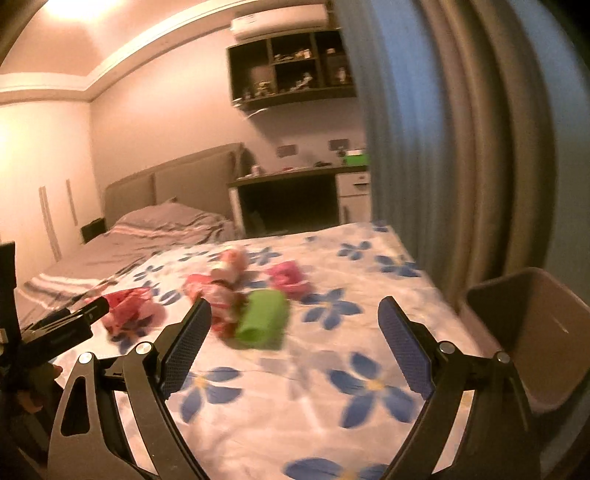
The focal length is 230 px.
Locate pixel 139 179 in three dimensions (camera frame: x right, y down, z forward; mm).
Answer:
(-1623, -657, 1928)

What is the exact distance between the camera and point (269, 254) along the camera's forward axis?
598 mm

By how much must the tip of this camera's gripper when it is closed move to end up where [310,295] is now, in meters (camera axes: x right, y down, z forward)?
(0.029, 0.059, 0.268)

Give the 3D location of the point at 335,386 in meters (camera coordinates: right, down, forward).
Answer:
(0.046, 0.160, 0.213)

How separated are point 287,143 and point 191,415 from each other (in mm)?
2028

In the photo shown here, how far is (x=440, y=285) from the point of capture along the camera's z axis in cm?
56.3

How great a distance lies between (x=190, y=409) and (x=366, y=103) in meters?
1.42

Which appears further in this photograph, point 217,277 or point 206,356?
point 217,277

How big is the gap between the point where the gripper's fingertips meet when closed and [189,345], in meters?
0.07

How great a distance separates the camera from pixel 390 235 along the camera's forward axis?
58.1 centimetres

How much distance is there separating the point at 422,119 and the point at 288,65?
4.832 feet

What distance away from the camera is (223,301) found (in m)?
0.30

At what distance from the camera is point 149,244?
134.8 centimetres

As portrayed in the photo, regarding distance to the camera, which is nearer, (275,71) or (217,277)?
(217,277)

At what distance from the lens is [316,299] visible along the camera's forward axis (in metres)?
0.38

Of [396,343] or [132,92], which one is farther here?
[132,92]

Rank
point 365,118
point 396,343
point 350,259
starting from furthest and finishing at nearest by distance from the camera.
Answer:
point 365,118 → point 350,259 → point 396,343

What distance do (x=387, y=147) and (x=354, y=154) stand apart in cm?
76.3

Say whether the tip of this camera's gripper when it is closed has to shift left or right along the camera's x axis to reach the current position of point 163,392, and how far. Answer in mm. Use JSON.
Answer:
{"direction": "left", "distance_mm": 47}

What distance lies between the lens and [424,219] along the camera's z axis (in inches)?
24.53

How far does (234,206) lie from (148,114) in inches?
65.52

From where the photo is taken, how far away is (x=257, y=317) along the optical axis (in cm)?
30.7

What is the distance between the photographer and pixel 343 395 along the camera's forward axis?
19.9 centimetres

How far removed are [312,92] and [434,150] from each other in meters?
1.43

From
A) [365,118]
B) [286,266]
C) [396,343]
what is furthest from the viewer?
[365,118]

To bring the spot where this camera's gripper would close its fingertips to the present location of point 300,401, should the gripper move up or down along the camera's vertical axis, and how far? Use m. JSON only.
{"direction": "down", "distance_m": 0.133}

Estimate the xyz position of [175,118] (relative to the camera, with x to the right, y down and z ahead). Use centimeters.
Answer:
(-120.3, -125.3, 184.0)
